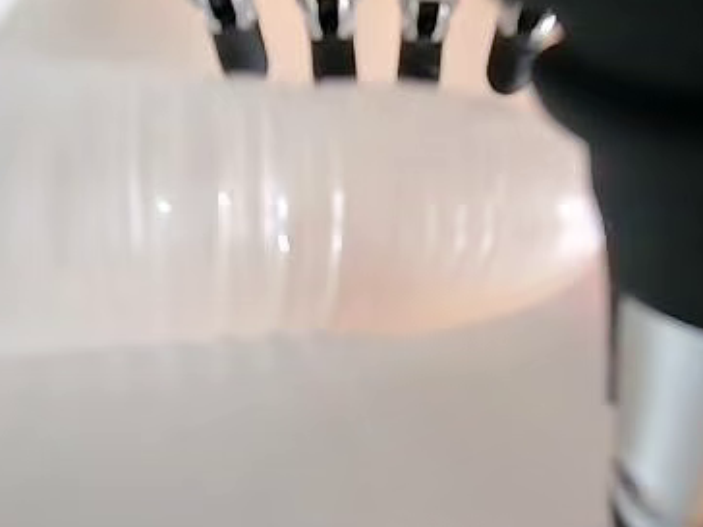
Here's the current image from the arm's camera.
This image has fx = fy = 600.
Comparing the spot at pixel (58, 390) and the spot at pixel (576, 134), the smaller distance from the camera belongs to the spot at pixel (576, 134).
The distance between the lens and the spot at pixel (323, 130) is 12.1 centimetres.
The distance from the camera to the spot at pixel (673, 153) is 5.5 centimetres.
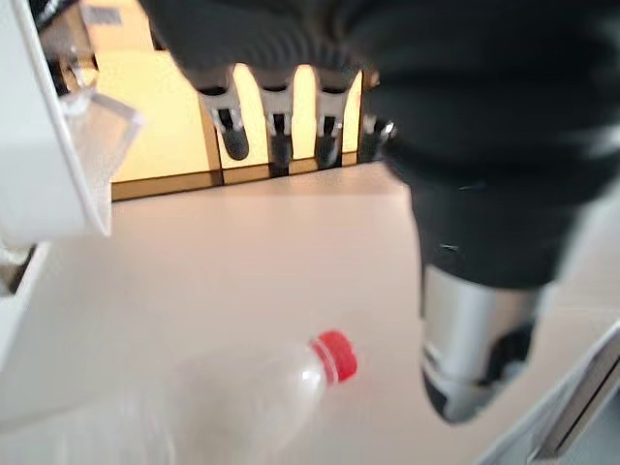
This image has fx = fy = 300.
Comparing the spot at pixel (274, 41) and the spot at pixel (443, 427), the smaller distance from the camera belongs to the spot at pixel (274, 41).
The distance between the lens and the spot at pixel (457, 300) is 7.1 centimetres.
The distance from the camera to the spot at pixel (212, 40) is 7.4 centimetres.
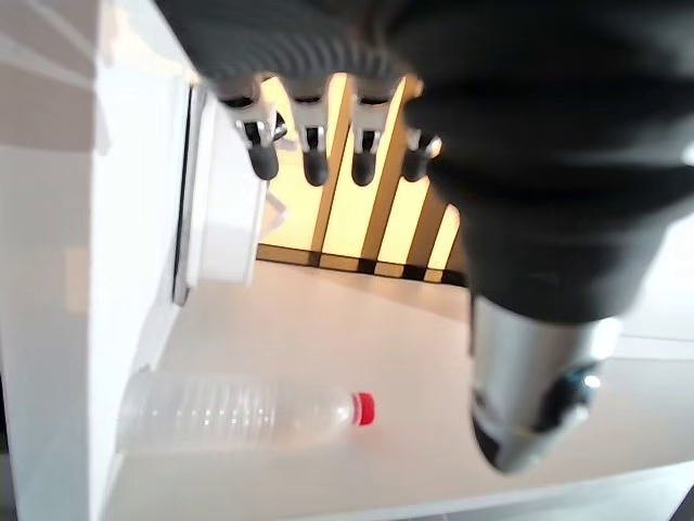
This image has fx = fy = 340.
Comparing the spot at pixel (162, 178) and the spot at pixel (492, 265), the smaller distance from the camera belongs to the spot at pixel (492, 265).
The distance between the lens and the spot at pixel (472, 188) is 6.2 centimetres.
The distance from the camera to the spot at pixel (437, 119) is 6.1 centimetres.
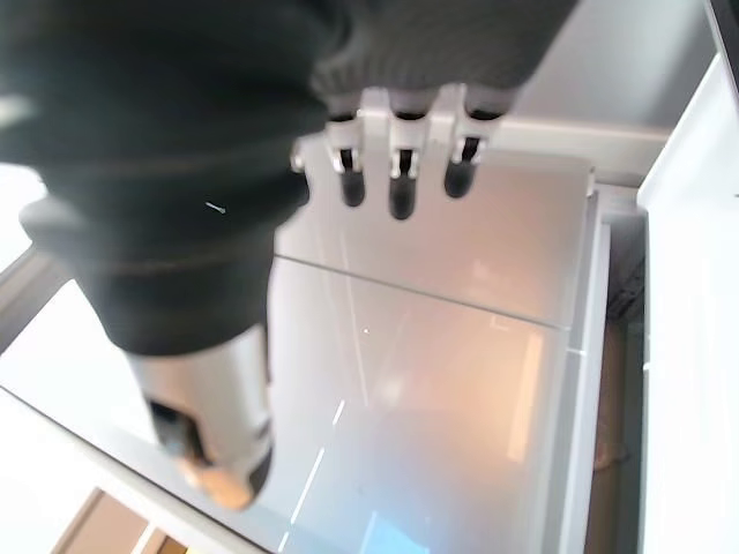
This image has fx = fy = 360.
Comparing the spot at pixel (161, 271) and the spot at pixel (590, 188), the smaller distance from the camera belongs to the spot at pixel (161, 271).
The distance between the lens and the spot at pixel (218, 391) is 7.2 centimetres.
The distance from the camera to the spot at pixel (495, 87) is 8.4 centimetres.
